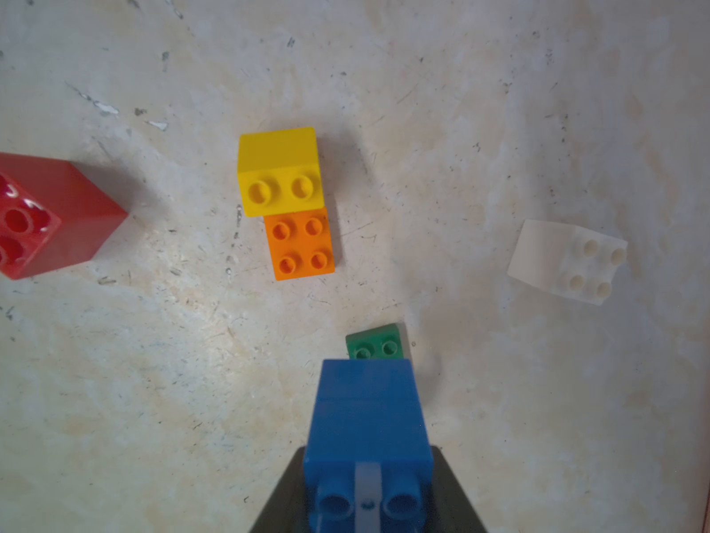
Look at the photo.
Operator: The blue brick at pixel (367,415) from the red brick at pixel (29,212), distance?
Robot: 0.140 m.
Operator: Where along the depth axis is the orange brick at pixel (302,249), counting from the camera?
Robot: 0.153 m.
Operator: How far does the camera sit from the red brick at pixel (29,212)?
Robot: 0.117 m.
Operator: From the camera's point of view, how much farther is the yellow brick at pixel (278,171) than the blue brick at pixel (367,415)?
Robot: 0.034 m.
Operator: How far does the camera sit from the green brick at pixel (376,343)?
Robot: 0.171 m.
